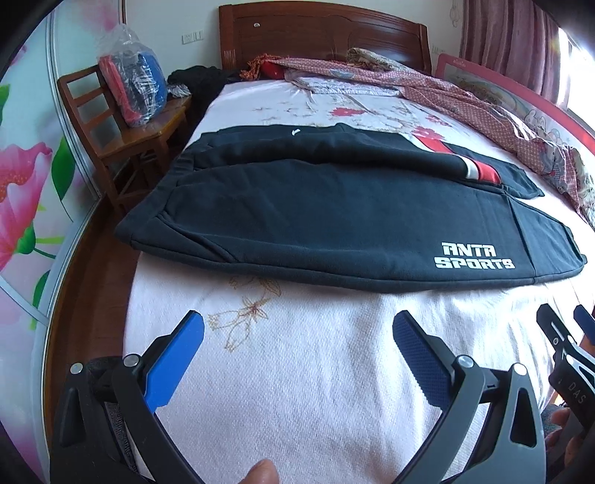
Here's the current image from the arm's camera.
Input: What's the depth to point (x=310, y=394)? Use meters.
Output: 0.131
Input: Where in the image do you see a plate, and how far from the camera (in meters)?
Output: Not in the image
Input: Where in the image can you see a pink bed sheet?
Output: (x=316, y=372)
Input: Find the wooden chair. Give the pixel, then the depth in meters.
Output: (x=123, y=138), 0.662 m
